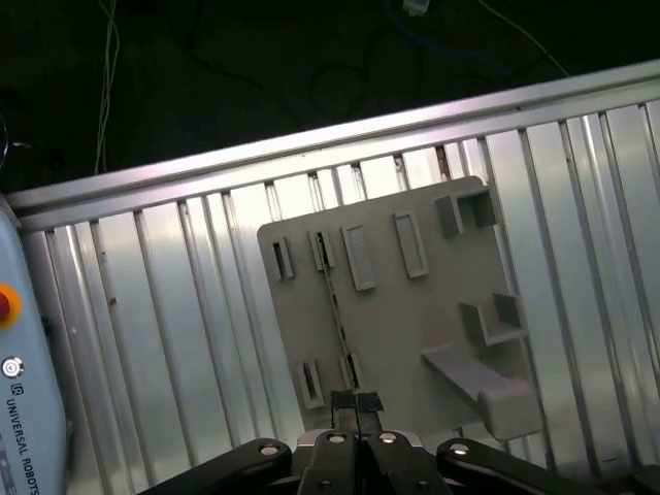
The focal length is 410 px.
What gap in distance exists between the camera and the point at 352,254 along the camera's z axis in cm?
35.2

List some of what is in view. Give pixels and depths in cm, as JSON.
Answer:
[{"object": "grey holder plate", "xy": [414, 310], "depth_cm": 36.3}]

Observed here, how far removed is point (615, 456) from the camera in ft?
1.234

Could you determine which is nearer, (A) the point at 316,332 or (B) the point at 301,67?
(A) the point at 316,332

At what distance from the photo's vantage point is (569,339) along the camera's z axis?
378mm

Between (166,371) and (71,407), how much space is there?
0.291 feet

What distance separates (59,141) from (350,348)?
1216 millimetres

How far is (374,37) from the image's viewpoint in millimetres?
1204

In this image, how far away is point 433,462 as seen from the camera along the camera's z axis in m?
0.103

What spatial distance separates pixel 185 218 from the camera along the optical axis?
14.46 inches

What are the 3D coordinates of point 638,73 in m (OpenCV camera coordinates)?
(0.290, -0.168, 0.378)

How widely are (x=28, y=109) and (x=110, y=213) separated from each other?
1133mm

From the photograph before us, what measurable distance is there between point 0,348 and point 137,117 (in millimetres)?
1029

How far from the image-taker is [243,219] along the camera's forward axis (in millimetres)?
366

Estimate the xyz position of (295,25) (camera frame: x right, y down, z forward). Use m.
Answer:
(-0.101, -0.669, 1.191)

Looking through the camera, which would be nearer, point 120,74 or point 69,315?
point 69,315

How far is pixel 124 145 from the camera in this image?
1176 mm
